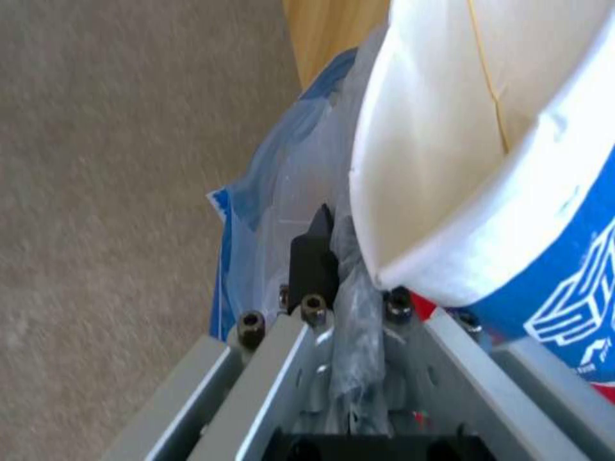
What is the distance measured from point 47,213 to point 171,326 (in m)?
0.189

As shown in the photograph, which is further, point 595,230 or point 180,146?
point 180,146

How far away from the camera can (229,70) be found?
1.675ft

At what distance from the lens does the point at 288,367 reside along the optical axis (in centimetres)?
7.8

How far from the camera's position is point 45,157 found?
1.331ft

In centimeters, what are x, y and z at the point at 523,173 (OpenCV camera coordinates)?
(4.6, -0.9, 6.6)

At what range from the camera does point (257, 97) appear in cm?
50.9

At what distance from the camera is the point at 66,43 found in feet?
1.497

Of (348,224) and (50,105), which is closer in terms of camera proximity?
(348,224)

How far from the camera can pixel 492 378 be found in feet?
0.236

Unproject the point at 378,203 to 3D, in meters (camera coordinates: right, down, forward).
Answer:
(0.027, -0.008, 0.114)

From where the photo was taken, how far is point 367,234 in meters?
0.109

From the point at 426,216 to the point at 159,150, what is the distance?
424mm

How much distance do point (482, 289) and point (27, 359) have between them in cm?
45.2

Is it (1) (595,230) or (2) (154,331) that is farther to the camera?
(2) (154,331)

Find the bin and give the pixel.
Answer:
(282,193)

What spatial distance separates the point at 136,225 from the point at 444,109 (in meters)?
0.402

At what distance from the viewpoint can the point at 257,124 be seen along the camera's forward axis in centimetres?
49.5
